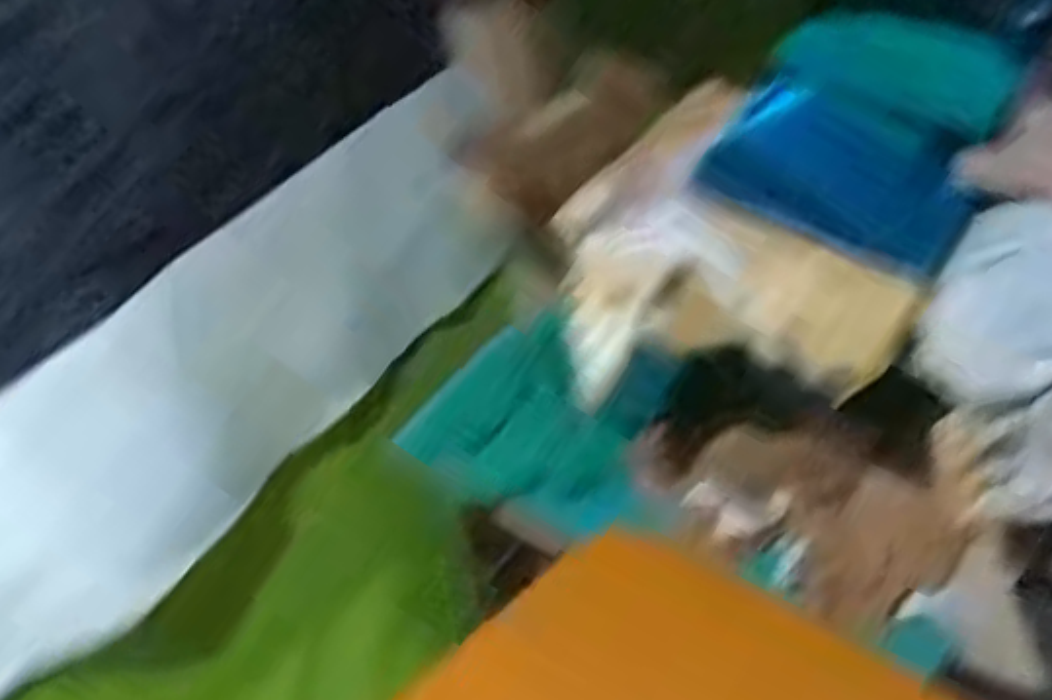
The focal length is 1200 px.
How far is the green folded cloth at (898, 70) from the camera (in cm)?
67.3
